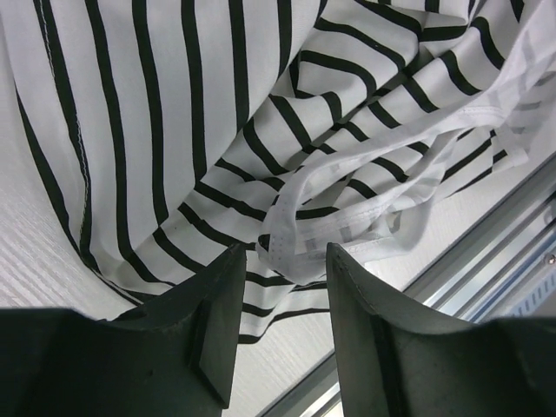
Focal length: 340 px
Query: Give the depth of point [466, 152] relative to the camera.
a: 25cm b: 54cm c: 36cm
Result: a
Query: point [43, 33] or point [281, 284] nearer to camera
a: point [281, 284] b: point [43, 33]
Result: b
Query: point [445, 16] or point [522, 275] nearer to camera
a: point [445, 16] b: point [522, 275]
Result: a
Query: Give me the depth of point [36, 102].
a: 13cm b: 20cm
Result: a
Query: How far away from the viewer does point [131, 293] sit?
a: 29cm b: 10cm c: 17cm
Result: c
